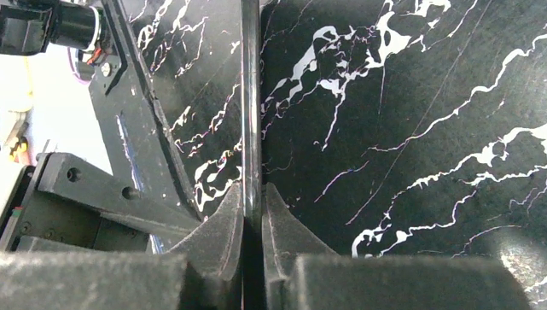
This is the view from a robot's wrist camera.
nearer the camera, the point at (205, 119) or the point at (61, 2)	point at (205, 119)
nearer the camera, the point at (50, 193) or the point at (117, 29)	point at (50, 193)
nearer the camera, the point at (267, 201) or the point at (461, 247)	point at (267, 201)
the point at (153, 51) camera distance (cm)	43.3
